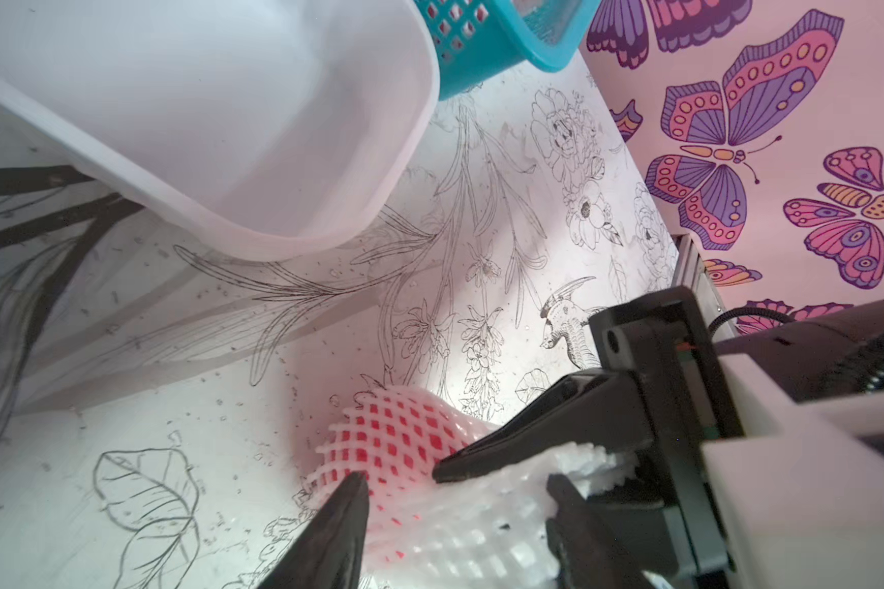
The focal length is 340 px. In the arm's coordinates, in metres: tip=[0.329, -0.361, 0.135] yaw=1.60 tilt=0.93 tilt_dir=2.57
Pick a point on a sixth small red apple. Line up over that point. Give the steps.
Sixth small red apple: at (389, 443)
Where the gripper would land: (352, 452)
Error right in the picture ≈ 0.011 m
Error up in the picture ≈ 0.005 m
Picture right, in the arm's axes = (cos(yaw), sin(yaw)) = (cos(1.60), sin(1.60)) = (-0.029, 1.000)
Picture up, in the arm's axes = (-sin(yaw), cos(yaw)) = (-1.000, -0.029)
Move = error right * picture right + error up * picture up = 0.011 * (-0.029, 1.000) + 0.005 * (-1.000, -0.029) = (-0.005, 0.011) m
New position = tip + move = (0.329, -0.361) + (-0.005, 0.011) = (0.324, -0.350) m
Distance to move = sqrt((-0.005)^2 + 0.011^2) = 0.012 m
Already lined up (within 0.02 m)? 0.012 < 0.02, so yes
